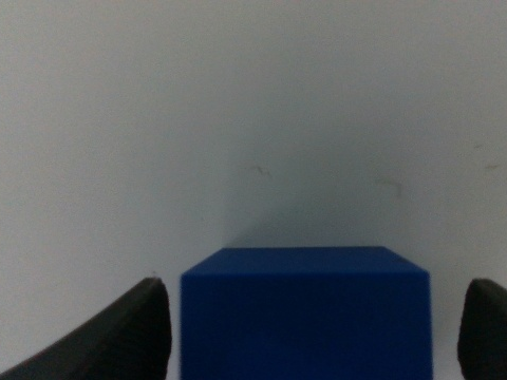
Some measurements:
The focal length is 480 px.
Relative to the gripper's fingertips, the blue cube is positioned 4 millimetres left, 7 millimetres up and 9 millimetres back.
